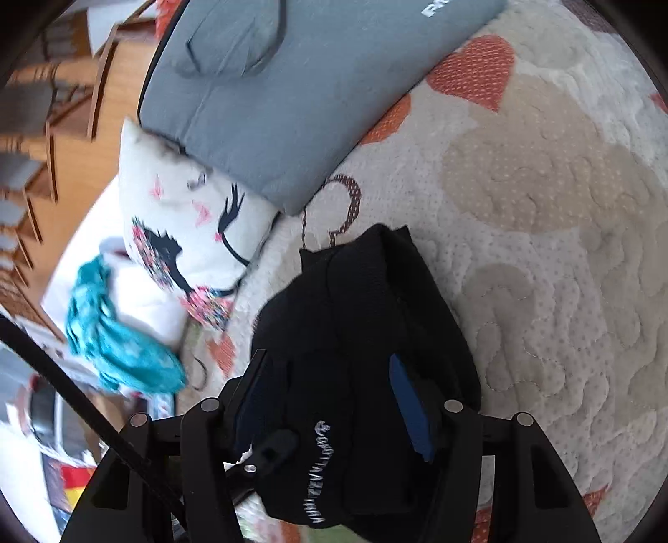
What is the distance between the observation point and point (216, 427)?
0.068m

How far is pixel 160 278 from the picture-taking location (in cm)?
43.5

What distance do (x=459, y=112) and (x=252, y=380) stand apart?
0.205 meters

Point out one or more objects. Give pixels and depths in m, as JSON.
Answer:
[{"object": "teal cloth", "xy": [117, 334], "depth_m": 0.515}, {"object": "pants", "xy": [358, 334], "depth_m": 0.133}]

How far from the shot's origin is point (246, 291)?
0.416 m

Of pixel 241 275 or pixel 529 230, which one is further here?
pixel 241 275

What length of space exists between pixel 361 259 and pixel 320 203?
152 millimetres

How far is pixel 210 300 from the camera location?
42.5 cm

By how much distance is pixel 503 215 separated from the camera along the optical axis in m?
0.109

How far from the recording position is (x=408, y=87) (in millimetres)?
172

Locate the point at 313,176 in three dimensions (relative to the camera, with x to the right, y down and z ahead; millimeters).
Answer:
(-18, -121, 262)

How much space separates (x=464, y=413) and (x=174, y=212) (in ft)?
1.338

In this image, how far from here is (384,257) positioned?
13.4cm

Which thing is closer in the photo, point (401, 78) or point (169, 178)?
point (401, 78)

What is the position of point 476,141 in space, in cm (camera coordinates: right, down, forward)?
(9.2, -9.2, 12.4)

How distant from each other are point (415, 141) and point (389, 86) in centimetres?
7.2

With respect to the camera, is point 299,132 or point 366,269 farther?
point 299,132

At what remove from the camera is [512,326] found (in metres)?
0.097
